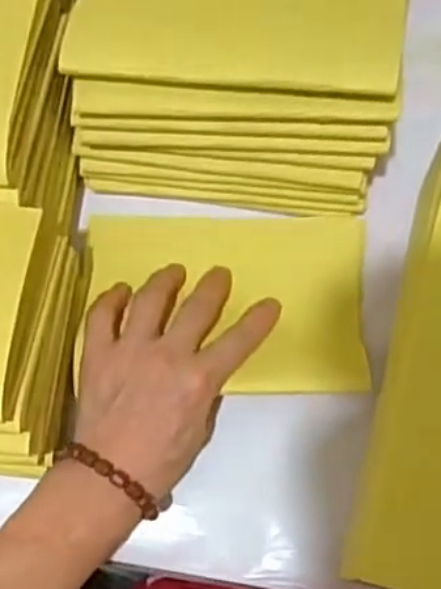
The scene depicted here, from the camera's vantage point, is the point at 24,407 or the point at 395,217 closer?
the point at 24,407

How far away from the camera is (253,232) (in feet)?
1.593

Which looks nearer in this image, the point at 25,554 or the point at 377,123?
the point at 25,554

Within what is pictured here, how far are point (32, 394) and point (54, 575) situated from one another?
87 millimetres

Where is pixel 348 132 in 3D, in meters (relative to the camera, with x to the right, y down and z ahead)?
(0.064, -0.080, 0.426)

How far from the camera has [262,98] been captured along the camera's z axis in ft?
1.392

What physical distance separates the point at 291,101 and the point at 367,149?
0.046 meters

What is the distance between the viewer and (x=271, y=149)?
0.446 metres

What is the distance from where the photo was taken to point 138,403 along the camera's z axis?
39.8cm

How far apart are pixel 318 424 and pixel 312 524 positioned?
55 mm

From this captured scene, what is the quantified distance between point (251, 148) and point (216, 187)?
0.038 meters

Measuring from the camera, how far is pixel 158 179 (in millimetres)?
475

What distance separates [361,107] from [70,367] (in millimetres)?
199

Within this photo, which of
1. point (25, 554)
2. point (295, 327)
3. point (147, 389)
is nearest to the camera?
point (25, 554)

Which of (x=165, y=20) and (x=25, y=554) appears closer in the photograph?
(x=25, y=554)

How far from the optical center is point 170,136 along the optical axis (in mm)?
447

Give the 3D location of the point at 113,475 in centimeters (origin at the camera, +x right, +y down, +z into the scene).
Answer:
(-5.3, 8.9, 38.0)

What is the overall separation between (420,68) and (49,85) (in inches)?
8.81

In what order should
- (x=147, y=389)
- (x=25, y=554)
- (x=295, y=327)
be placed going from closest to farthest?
(x=25, y=554), (x=147, y=389), (x=295, y=327)

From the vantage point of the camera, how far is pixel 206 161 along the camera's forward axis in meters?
0.459

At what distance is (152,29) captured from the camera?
0.421 metres

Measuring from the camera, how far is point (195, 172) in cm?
46.7

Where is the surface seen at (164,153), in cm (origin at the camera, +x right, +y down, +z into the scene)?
(-3.2, -7.6, 45.7)
